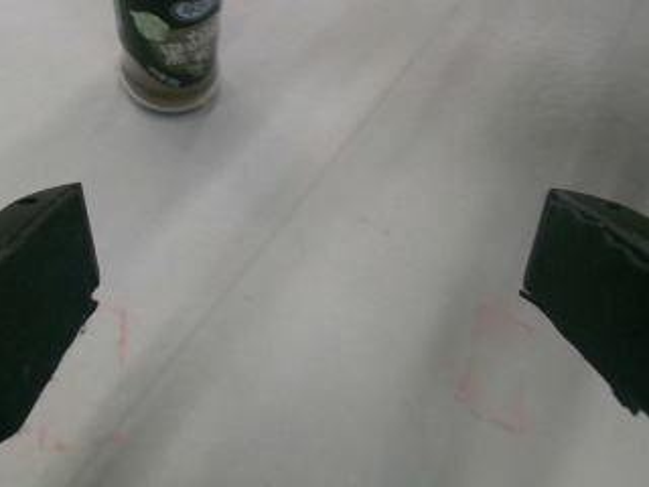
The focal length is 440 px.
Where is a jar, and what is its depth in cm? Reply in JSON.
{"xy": [167, 51], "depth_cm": 15.3}
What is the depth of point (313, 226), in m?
0.180
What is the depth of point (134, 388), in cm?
14.3
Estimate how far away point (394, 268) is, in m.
0.181
